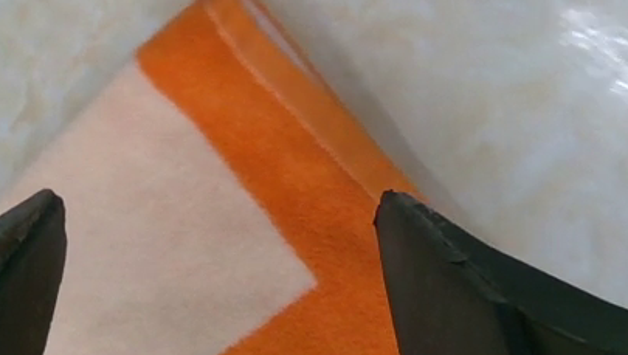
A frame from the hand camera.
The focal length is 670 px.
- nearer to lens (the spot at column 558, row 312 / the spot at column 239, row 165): spot at column 558, row 312
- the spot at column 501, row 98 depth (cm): 25.6
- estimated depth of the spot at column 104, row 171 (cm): 30.2
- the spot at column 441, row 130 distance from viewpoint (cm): 26.4
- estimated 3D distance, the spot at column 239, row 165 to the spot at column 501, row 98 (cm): 10.5
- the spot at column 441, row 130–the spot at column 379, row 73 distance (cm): 3.3
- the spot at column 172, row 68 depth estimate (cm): 26.9
